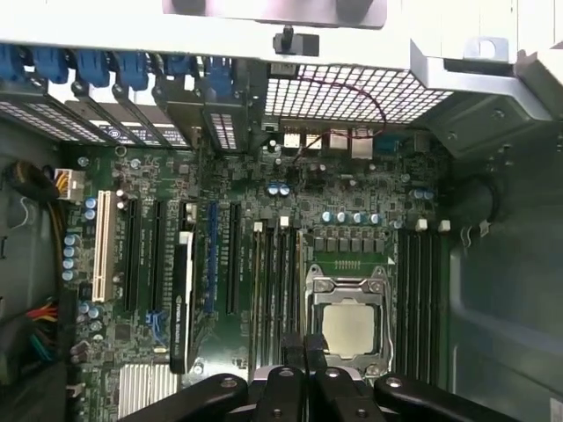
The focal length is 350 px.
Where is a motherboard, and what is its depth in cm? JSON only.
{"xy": [204, 255], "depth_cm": 24.2}
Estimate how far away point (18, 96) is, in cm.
18.0
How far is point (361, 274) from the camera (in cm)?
29.6
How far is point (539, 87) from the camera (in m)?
0.17
